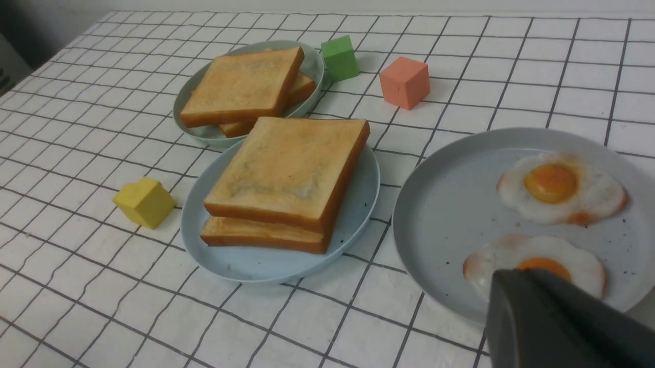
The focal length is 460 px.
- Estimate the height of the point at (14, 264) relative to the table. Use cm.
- 0.0 cm
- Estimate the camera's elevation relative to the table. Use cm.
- 30.7 cm
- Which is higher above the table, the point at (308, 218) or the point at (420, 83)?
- the point at (308, 218)
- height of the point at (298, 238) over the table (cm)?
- 1.7 cm
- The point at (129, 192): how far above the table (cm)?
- 3.4 cm
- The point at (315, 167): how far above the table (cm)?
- 4.4 cm
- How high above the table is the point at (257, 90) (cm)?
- 3.6 cm
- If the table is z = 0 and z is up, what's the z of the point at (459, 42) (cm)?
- 0.0 cm
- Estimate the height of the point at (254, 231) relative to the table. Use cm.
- 1.6 cm
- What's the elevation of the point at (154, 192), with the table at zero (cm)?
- 2.9 cm
